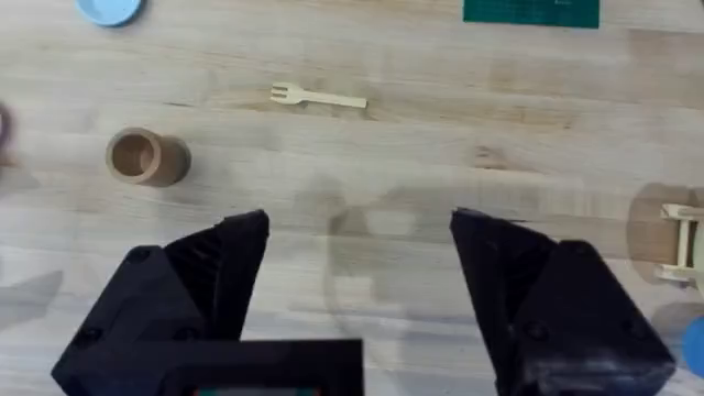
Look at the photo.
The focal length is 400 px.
Input: please estimate depth for the cup near (147, 156)
(A) 20.5 cm
(B) 44.3 cm
Output: (B)
Input: From where this photo was taken, how far away is the surface at (397, 127)?
(A) 12.1 cm
(B) 47.6 cm
(C) 94.2 cm
(D) 24.0 cm
Output: (B)
Input: Distance, the cup near (147, 156) to the surface at (488, 52)?
(A) 139.7 cm
(B) 41.2 cm
(C) 93.0 cm
(D) 61.9 cm
Output: (B)
Input: In this picture, how far from the camera is the surface at (328, 271)?
(A) 22.0 cm
(B) 98.4 cm
(C) 208.1 cm
(D) 46.5 cm
Output: (D)
